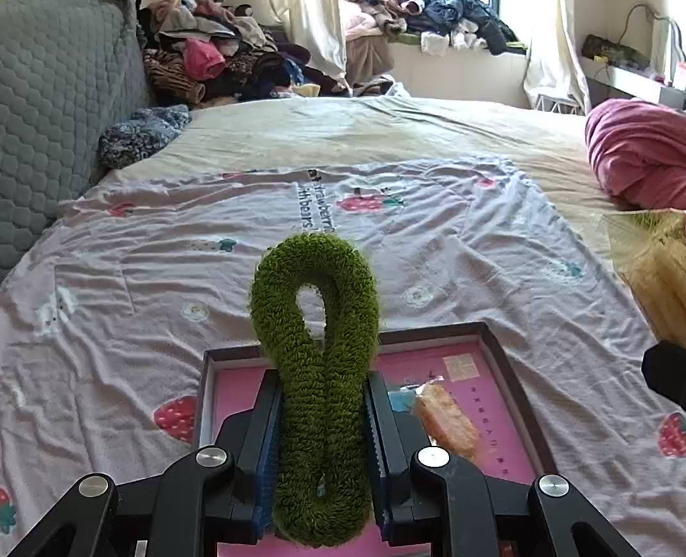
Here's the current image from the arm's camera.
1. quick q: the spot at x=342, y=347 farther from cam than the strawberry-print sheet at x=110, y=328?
no
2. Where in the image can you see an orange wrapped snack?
x=445, y=417
